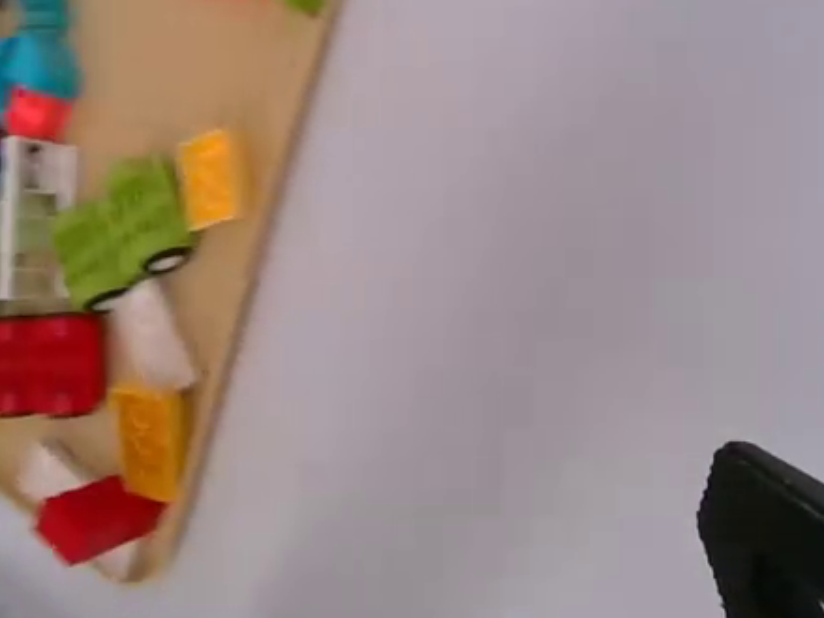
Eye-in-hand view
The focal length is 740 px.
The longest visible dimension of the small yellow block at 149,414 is 60 mm.
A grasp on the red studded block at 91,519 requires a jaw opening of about 35 mm.
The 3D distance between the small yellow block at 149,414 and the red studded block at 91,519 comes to 59 mm.
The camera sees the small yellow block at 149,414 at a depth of 386 mm.
